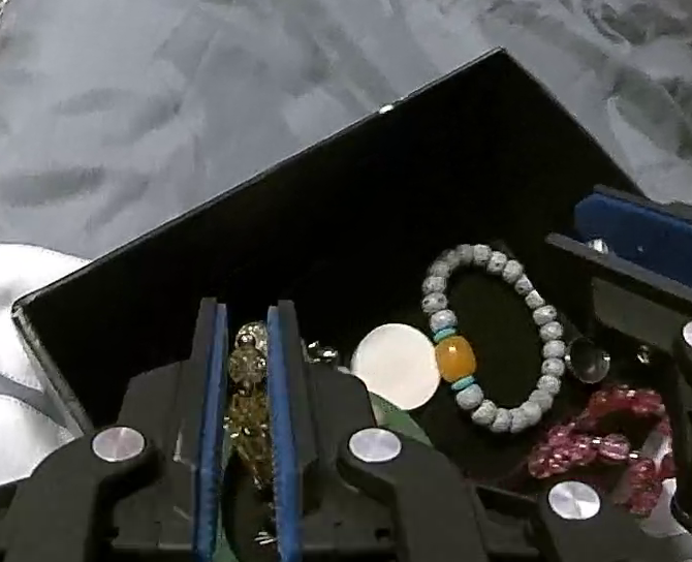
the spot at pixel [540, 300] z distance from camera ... 9.3 inches
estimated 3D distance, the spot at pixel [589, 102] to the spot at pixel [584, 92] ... 0.2 inches
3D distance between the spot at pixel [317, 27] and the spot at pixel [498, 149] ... 3.8 inches
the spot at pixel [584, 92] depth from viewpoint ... 10.9 inches
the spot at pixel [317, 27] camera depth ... 10.0 inches
